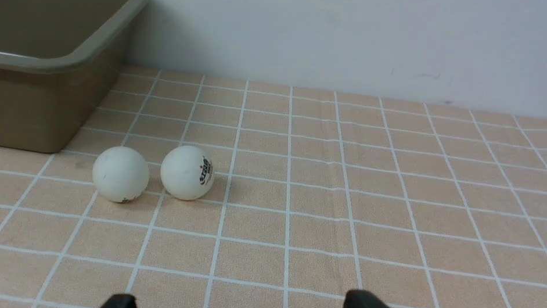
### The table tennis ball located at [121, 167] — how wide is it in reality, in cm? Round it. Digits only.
4

